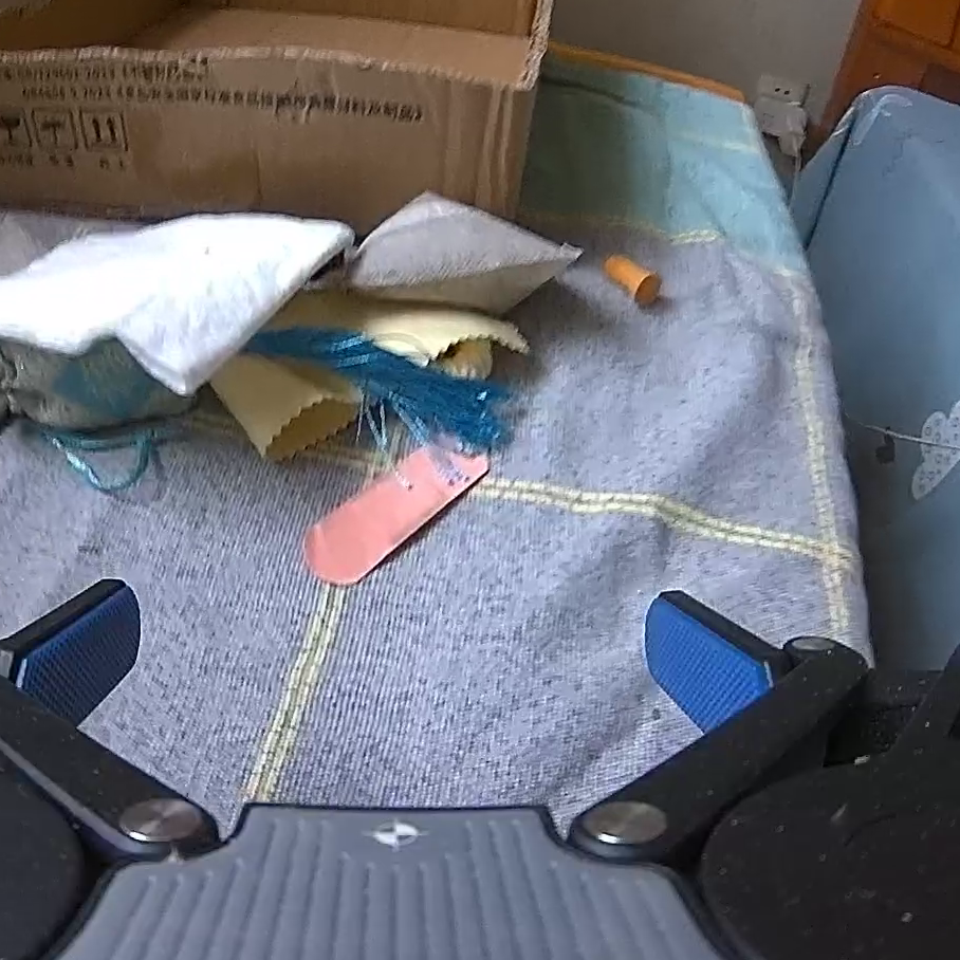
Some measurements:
Of two statements, 'the open cardboard box at (253, 139) is left of the centre' and 'the open cardboard box at (253, 139) is right of the centre', which is false, the second or the first?
A) the second
B) the first
A
Sliding the white cloth at (169, 298) straight sideways out of the frame, which way is the longer trip, left or right?
A) left
B) right
B
